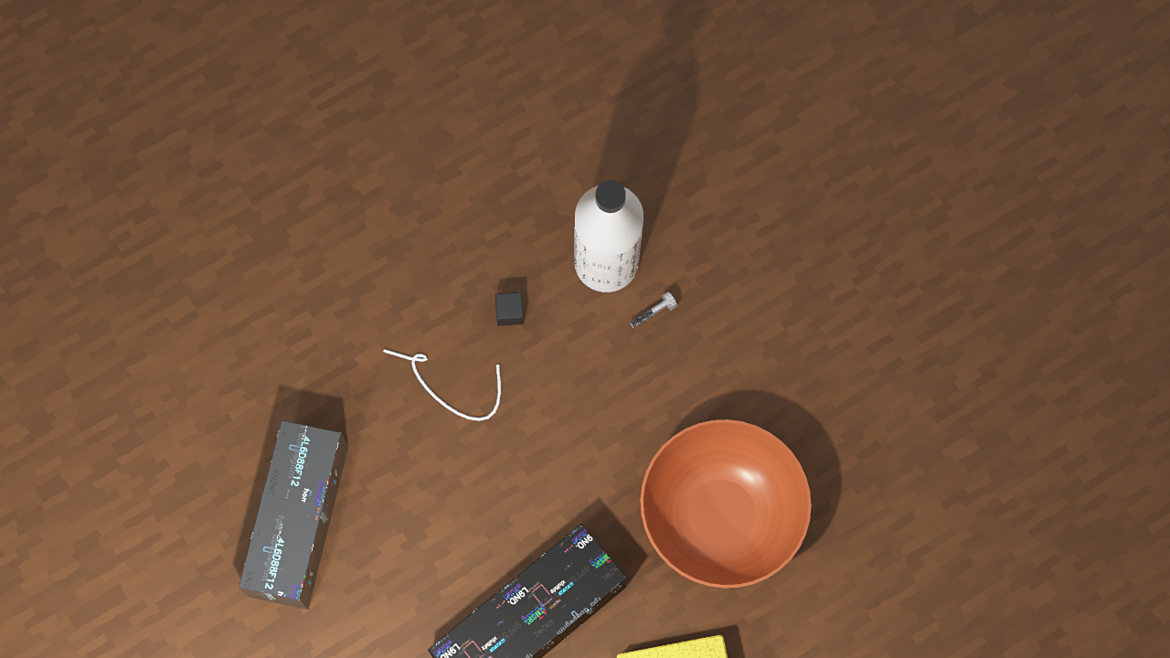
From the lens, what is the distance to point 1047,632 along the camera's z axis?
207.6 cm

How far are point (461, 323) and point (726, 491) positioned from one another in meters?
0.337

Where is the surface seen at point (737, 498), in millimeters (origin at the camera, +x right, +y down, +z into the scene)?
(160, 178, 2108)

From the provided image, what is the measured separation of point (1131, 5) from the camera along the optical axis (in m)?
2.269

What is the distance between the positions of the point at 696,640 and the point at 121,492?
622 millimetres

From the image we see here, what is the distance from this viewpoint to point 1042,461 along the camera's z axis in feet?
6.972

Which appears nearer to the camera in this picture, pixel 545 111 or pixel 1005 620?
pixel 1005 620

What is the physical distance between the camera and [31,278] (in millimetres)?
2170

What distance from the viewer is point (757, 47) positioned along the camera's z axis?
2.251m

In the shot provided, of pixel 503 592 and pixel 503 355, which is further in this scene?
pixel 503 355

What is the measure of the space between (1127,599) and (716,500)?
43.9cm

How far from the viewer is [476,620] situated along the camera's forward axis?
200.7cm

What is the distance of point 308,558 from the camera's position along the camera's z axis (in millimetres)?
2018

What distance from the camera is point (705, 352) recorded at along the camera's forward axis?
215.4cm

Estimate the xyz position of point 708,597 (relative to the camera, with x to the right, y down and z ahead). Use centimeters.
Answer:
(12.9, 27.9, 208.3)

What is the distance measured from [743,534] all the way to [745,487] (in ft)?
0.162
